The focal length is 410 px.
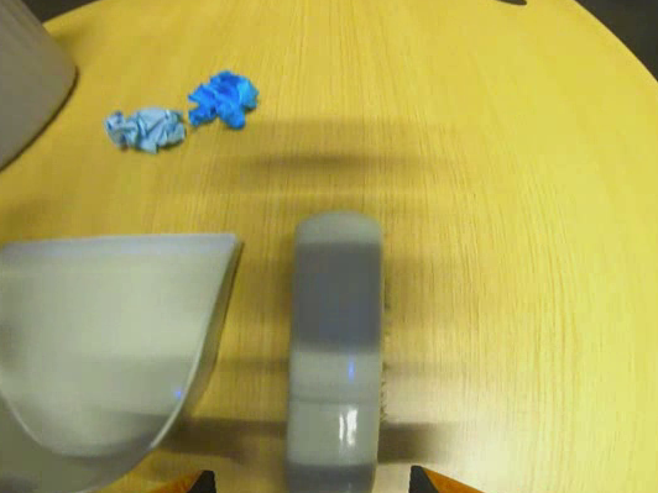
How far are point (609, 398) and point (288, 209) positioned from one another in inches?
7.70

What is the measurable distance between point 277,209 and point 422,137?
92 millimetres

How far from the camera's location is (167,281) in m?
0.195

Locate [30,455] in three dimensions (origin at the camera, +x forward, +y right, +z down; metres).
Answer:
(0.148, -0.164, 0.115)

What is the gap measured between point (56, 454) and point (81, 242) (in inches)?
5.50

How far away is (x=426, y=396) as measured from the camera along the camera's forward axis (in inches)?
6.51

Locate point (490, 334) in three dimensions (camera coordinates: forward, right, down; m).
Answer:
(0.174, 0.075, 0.041)

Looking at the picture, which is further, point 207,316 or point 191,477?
point 207,316

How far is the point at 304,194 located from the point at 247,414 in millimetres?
126

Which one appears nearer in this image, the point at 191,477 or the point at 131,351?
the point at 191,477

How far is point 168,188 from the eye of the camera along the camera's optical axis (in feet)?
0.716

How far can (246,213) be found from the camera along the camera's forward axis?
0.207 meters

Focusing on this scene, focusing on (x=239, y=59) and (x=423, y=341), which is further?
(x=239, y=59)

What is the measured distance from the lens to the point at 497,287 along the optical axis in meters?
0.183

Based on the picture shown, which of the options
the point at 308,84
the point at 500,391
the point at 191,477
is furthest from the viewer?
the point at 308,84

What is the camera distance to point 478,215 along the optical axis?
0.648ft

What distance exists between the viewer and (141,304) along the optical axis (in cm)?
19.1

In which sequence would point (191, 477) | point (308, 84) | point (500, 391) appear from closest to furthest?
point (191, 477) < point (500, 391) < point (308, 84)

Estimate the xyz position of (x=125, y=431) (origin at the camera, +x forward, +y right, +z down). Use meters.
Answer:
(0.165, -0.102, 0.099)

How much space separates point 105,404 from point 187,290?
81mm

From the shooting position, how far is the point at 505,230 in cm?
19.4

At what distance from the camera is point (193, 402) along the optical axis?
16.8 centimetres

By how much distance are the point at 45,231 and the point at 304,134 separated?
0.567 ft
